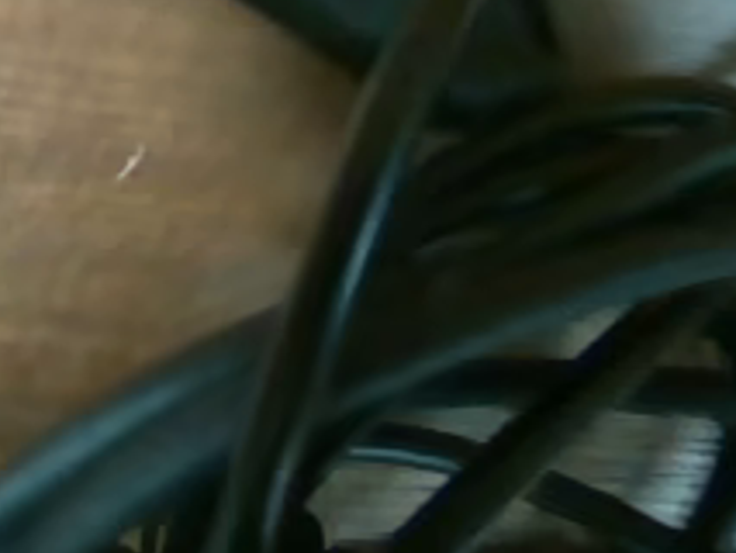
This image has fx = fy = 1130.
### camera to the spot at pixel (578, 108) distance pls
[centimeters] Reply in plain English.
Seen from the camera, the spot at pixel (578, 108) lies at a depth of 9.1 cm.

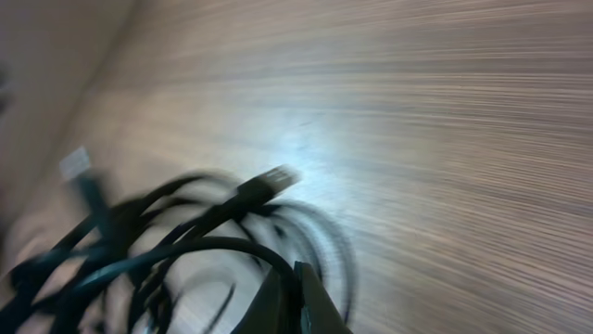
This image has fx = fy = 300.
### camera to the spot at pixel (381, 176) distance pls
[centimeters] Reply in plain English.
Seen from the camera, the spot at pixel (381, 176) lies at a depth of 25.6 cm.

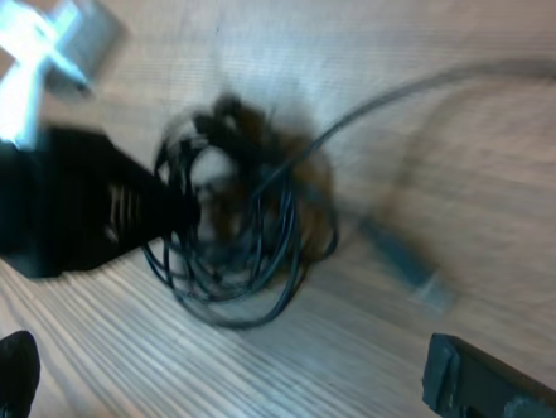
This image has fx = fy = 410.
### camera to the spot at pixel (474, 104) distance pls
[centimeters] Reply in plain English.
Seen from the camera, the spot at pixel (474, 104) lies at a depth of 18.7 cm.

